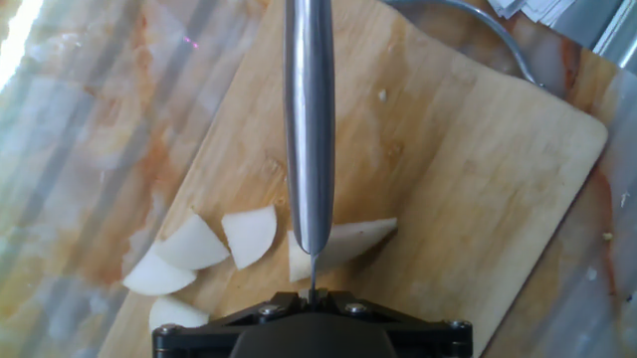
distance camera to the wooden cutting board at (468, 170) ... 11.7 inches
range to the knife at (310, 118) ... 5.7 inches
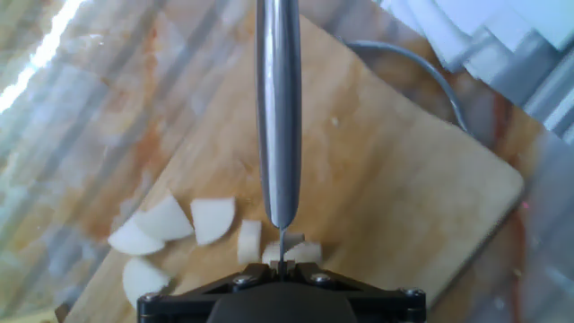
distance camera to point (399, 286) ... 12.9 inches
range to the knife at (279, 117) ... 5.7 inches
